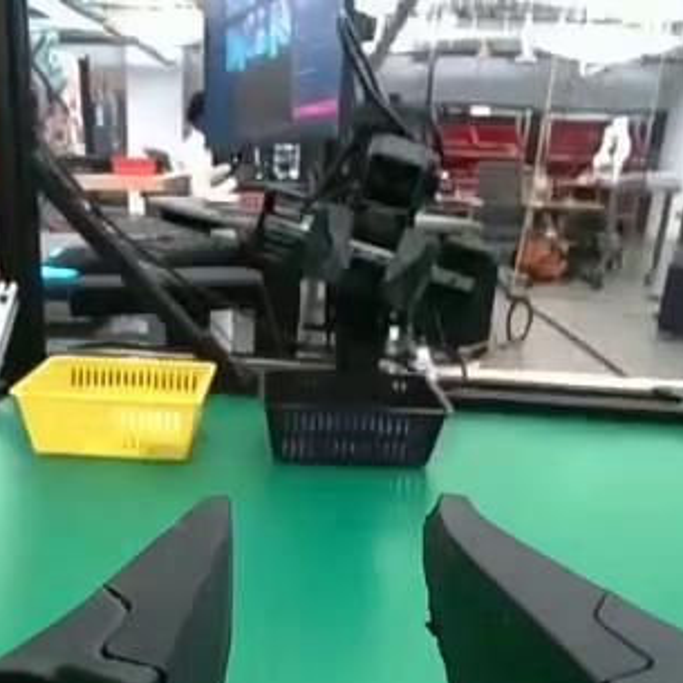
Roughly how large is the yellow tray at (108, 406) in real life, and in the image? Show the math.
Actual size: about 16.3 cm
Edges: (18, 402), (199, 411)
Apparent size = sqrt((199 - 18)^2 + (411 - 402)^2) = 181 px
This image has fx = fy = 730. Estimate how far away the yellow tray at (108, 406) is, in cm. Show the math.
Depth = focal length * actual size / apparent size = 730 * 16.3 / 181 = 65.7 cm
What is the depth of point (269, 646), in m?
0.44
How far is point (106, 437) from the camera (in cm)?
66.8
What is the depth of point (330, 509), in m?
0.61
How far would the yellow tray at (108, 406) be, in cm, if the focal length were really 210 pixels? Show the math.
Depth = focal length * actual size / apparent size = 210 * 16.3 / 181 = 18.9 cm
